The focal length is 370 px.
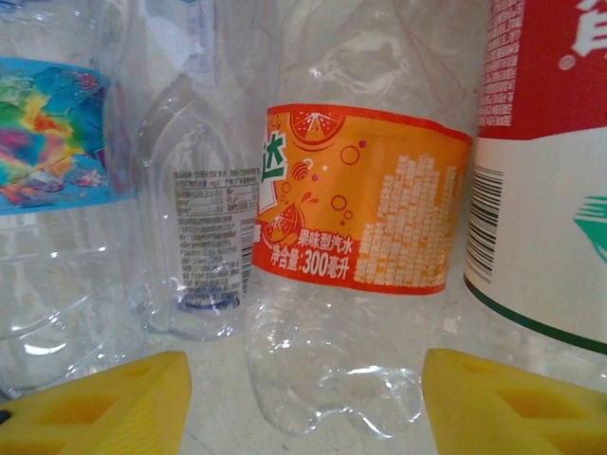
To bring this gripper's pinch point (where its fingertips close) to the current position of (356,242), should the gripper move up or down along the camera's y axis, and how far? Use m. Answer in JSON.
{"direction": "up", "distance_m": 0.032}

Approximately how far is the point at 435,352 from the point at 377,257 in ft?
0.09

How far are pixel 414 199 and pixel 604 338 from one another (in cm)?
4.3

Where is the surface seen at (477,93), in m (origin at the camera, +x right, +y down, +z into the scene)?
(0.057, -0.043, 0.118)

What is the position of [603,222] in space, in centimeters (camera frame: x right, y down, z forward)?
(5.4, -0.1, 6.5)

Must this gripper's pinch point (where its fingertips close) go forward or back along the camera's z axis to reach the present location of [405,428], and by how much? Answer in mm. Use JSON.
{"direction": "forward", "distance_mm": 60}

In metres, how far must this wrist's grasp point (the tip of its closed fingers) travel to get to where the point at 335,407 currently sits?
0.08

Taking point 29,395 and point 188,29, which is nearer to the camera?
point 29,395

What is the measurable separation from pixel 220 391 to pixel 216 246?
0.11 metres

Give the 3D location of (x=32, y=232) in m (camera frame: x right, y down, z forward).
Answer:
(-0.092, 0.001, 0.128)

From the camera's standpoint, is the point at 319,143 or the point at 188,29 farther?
the point at 188,29

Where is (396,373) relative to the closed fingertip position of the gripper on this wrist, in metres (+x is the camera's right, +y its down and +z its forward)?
(0.038, 0.023, 0.056)

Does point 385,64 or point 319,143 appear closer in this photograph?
point 319,143

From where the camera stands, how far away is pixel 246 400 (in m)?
0.18

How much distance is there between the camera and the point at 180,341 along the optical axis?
18.6 cm

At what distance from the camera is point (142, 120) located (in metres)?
0.16

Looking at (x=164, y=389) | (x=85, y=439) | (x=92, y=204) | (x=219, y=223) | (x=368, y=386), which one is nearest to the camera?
(x=85, y=439)

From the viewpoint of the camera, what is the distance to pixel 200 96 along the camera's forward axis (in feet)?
0.50

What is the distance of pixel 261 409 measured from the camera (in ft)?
0.58

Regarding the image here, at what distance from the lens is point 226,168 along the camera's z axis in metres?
0.11

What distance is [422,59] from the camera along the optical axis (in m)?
0.12

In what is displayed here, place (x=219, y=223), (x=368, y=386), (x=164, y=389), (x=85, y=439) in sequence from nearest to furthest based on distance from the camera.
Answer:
(x=85, y=439) < (x=164, y=389) < (x=219, y=223) < (x=368, y=386)

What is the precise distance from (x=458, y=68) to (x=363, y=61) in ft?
0.10

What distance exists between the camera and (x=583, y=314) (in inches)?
2.70

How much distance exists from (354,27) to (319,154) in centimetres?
6.9

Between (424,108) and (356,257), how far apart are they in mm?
68

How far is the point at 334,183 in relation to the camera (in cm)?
8.4
